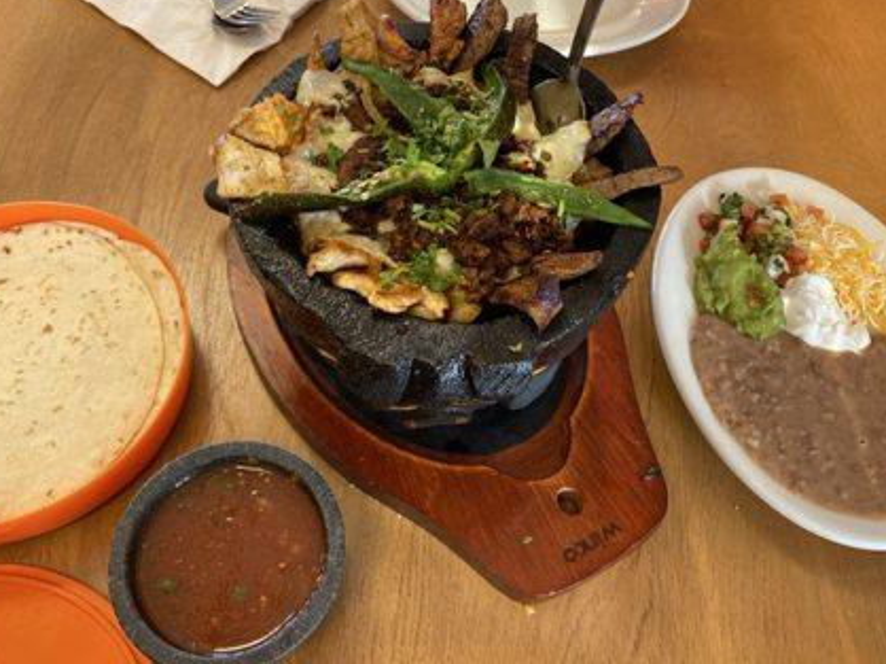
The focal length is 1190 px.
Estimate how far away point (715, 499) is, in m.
0.585
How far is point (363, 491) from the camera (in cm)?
57.3
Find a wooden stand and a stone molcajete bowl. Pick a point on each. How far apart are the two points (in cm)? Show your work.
Wooden stand: at (494, 493), depth ~ 56.3 cm
Stone molcajete bowl: at (427, 346), depth ~ 48.1 cm
Gap across the image ~ 8.3 cm
Depth gap = 56.3 - 48.1 = 8.2 cm
Distance = sqrt(gap across the image**2 + depth gap**2) = sqrt(8.3**2 + 8.2**2) = 11.7 cm
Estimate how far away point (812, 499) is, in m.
0.568
